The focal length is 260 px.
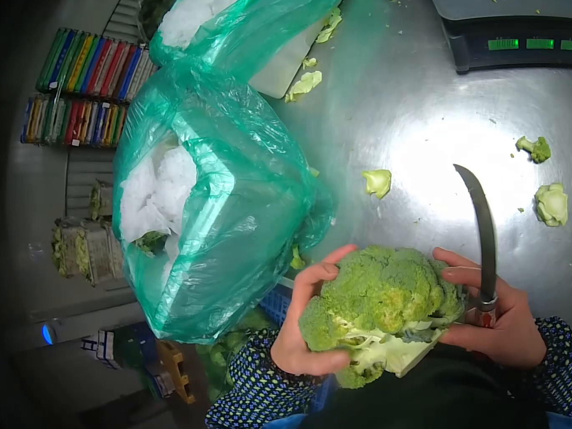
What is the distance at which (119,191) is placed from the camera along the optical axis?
2.009 feet

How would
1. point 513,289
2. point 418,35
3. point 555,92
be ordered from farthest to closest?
point 418,35 > point 555,92 > point 513,289

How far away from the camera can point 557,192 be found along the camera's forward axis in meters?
0.216

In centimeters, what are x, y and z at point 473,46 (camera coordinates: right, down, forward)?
(27.6, -27.9, 25.7)

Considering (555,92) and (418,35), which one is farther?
(418,35)

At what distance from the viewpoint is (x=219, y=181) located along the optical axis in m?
0.353

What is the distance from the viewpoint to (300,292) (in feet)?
0.751

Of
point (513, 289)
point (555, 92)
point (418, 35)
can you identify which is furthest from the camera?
point (418, 35)

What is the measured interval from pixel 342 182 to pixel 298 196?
9.7 cm

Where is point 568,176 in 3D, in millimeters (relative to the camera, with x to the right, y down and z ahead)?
(446, -72, 215)

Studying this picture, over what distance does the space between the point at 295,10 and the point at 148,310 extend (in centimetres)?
70.1

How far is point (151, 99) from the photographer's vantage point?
1.797ft

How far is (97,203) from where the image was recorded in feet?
9.131

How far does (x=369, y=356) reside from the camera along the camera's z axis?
0.617 ft

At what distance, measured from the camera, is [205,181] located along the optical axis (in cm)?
36.8

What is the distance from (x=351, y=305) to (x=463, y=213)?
0.305 metres

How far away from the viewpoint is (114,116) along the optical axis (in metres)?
2.188

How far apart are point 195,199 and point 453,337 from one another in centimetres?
37.1

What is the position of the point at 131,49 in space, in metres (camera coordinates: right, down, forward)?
(-1.787, -1.757, 1.966)

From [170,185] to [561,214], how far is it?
676 millimetres

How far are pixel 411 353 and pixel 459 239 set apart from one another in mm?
281

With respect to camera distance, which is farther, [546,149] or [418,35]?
[418,35]

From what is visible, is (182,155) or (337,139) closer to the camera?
(182,155)
